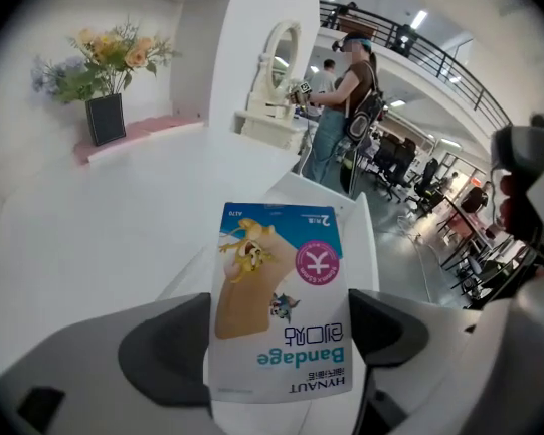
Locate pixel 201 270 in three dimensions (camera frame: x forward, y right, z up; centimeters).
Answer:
(25.5, -12.9, -9.6)

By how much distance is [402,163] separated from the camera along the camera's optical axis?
6.646 ft

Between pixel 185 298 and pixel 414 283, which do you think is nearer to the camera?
pixel 185 298

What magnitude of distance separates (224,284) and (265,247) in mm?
38

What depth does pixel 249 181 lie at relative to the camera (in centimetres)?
30.1

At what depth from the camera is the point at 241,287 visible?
0.304 feet

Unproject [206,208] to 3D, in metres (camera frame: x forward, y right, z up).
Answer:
(0.219, -0.098, 0.014)

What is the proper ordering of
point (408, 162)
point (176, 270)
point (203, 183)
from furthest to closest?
point (408, 162) > point (203, 183) > point (176, 270)

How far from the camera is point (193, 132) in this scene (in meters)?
0.443

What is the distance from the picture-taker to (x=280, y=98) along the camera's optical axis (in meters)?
1.235

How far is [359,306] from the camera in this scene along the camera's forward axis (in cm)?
7.2

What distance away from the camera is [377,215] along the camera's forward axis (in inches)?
77.02

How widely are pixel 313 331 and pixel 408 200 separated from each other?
419.1cm

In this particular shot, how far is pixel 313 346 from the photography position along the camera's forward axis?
2.82 inches

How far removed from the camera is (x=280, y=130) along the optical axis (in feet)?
2.988

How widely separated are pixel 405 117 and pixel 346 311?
571.7 cm

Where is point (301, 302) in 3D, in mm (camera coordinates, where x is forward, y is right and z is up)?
(86, 18, -54)

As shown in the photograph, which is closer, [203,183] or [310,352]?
[310,352]

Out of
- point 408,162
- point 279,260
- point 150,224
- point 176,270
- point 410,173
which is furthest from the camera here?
point 410,173

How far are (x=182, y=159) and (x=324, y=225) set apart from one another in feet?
1.108

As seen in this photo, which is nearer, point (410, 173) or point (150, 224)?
point (150, 224)

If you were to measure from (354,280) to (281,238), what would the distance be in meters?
0.230

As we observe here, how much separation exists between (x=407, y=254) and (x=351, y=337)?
7.326ft
